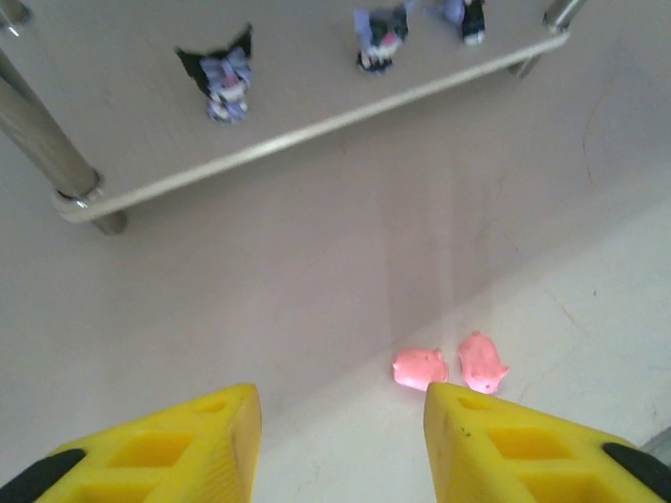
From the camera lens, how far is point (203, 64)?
0.860 feet

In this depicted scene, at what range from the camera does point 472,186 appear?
40.8 centimetres

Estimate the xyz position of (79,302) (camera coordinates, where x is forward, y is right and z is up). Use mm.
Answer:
(314, -198, -39)

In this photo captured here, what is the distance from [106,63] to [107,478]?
1.129ft

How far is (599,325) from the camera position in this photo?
378 mm

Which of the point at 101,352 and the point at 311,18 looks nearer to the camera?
the point at 101,352

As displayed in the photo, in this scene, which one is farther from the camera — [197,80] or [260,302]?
[260,302]

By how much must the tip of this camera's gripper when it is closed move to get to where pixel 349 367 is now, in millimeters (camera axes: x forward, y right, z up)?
(236, 9, -58)

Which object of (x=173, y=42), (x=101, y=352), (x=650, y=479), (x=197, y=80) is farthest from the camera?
(x=173, y=42)

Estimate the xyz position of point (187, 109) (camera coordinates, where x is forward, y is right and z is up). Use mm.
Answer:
(312, -113, 108)

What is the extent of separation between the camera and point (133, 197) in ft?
0.95

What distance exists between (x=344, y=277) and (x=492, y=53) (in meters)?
0.25

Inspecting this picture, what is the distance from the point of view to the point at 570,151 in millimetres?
445

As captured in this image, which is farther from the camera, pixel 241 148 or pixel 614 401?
pixel 614 401

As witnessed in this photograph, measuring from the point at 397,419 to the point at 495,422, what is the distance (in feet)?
0.89

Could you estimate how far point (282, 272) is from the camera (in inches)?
13.67

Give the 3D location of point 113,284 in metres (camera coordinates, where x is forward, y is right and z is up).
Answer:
(0.323, -0.175, -0.026)

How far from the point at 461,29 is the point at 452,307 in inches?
10.09

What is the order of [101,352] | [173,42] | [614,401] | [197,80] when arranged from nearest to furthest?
1. [197,80]
2. [101,352]
3. [173,42]
4. [614,401]

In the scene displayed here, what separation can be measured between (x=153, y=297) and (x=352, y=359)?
0.544 feet

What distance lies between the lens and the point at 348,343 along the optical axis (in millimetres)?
336

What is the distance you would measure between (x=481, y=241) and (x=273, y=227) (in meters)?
0.20

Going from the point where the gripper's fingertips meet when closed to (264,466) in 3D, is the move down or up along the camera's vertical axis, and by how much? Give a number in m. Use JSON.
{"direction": "down", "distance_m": 0.121}

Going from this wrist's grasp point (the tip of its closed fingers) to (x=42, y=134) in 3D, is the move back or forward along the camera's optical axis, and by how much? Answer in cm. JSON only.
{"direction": "forward", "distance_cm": 12.4}

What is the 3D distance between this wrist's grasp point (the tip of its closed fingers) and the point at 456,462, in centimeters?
3.0

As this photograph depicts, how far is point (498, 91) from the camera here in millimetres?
458

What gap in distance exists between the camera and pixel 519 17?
40.8cm
